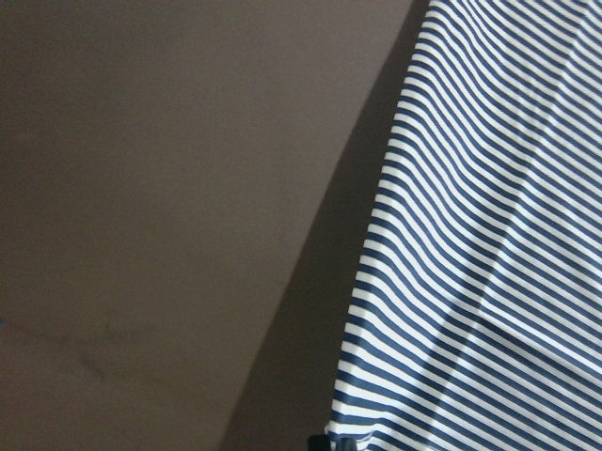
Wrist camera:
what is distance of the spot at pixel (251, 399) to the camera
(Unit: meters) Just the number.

0.189

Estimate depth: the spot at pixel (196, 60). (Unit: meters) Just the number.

0.197

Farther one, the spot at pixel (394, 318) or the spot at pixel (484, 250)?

spot at pixel (484, 250)

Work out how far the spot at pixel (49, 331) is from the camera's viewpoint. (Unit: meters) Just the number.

0.179

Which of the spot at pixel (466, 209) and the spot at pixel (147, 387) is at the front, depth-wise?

spot at pixel (147, 387)

